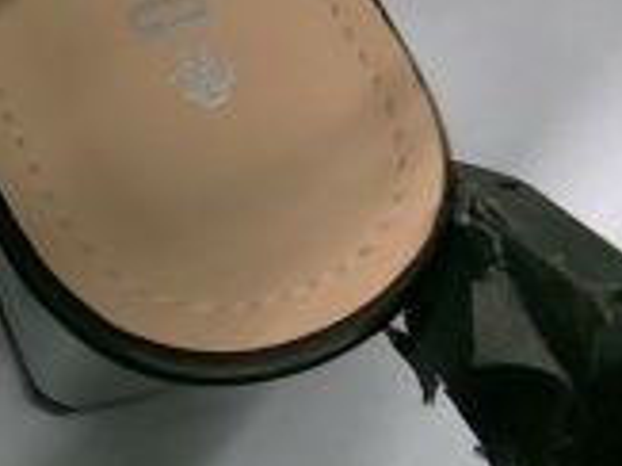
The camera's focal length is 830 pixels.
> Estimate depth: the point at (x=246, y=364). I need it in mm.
roughly 81 millimeters
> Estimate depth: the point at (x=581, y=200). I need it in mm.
roughly 166 millimeters
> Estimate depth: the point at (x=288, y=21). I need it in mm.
roughly 94 millimeters
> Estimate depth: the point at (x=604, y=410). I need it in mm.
roughly 80 millimeters
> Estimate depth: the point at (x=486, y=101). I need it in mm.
roughly 166 millimeters
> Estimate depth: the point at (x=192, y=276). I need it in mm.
roughly 82 millimeters
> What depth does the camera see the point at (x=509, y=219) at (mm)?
roughly 90 millimeters
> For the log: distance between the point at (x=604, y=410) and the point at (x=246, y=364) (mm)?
roughly 31 millimeters
